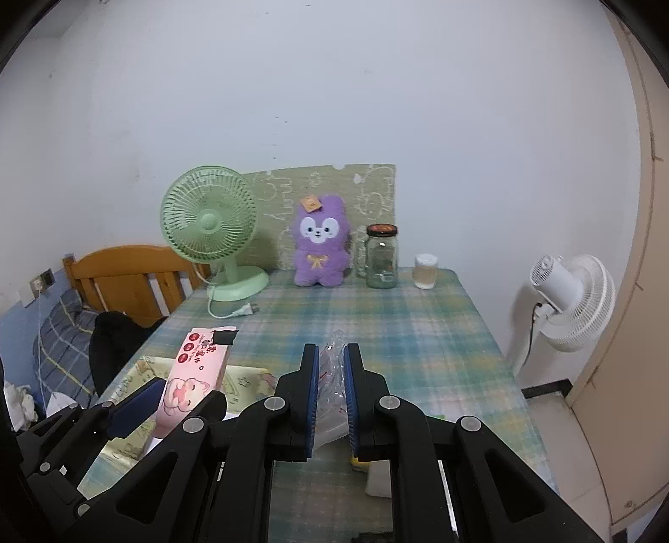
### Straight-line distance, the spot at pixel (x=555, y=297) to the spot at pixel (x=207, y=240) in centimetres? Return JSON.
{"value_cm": 85.6}

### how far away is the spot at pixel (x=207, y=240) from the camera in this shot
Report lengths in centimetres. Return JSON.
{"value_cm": 49.7}

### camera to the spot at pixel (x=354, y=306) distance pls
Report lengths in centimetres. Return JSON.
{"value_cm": 55.6}

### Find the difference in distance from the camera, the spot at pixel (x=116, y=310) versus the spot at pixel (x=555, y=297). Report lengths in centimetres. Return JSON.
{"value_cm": 36.8}

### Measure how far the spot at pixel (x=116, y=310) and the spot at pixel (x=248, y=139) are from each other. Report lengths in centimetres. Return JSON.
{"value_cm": 96.0}

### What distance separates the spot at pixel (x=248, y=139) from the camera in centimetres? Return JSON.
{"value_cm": 60.1}

